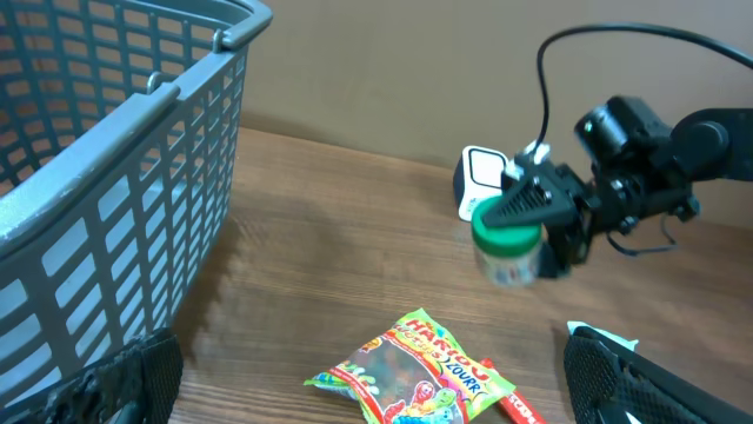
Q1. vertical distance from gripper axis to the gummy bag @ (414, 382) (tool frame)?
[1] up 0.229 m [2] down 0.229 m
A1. [2] down 0.229 m

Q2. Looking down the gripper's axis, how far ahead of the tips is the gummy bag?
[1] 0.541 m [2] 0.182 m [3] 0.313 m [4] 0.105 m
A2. [2] 0.182 m

